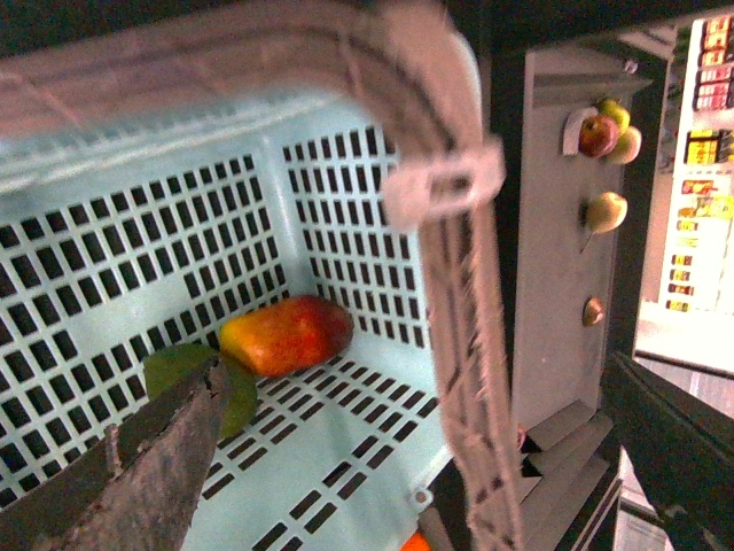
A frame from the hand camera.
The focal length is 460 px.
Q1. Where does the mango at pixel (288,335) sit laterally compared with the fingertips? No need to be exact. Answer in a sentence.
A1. The off-center distance of the mango at pixel (288,335) from the gripper centerline is 7 centimetres to the left.

